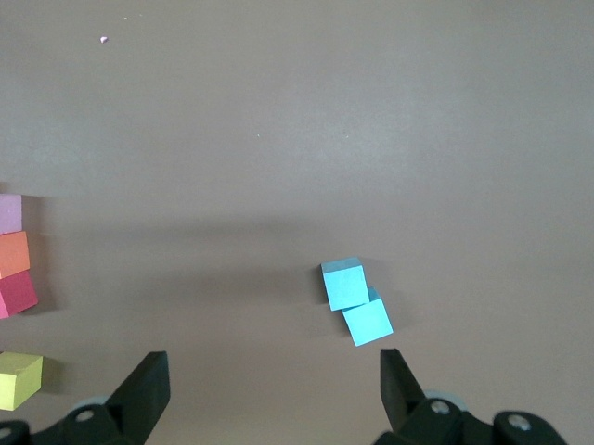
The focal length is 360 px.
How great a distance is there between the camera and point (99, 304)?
0.593 meters

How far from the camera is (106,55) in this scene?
1.773 feet

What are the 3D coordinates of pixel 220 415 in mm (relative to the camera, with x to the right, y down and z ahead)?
(-136, 333, 619)

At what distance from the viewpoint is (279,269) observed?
0.583 metres

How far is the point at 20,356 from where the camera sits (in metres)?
0.597

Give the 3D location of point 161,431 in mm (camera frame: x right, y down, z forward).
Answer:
(-242, 364, 624)

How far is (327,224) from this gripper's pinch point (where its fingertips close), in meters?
0.416

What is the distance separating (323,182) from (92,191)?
367 millimetres

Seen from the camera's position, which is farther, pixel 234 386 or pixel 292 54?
pixel 234 386

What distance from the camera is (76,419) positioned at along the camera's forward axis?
0.100 meters

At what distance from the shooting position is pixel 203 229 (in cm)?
57.5

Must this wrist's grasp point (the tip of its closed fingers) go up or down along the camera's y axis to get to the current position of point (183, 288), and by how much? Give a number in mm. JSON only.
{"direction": "down", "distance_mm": 47}

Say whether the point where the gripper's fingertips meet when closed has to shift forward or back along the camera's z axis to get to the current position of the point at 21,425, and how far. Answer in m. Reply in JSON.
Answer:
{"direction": "back", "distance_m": 0.067}

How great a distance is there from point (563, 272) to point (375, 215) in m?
0.324

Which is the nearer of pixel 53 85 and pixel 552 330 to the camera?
pixel 53 85

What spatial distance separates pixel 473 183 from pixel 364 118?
7.90 inches

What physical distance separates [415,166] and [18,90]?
62.5 cm

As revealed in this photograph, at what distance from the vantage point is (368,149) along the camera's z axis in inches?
21.93

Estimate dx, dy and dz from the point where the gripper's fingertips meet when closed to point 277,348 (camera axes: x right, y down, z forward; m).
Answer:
(-0.025, 0.149, 0.437)

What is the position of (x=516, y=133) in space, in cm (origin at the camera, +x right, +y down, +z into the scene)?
(33.7, -14.1, 55.1)

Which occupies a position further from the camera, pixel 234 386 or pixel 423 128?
pixel 234 386

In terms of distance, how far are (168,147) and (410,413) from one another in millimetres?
536

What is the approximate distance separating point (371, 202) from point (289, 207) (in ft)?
0.428

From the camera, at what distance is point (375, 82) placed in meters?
0.543

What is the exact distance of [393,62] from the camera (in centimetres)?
53.9
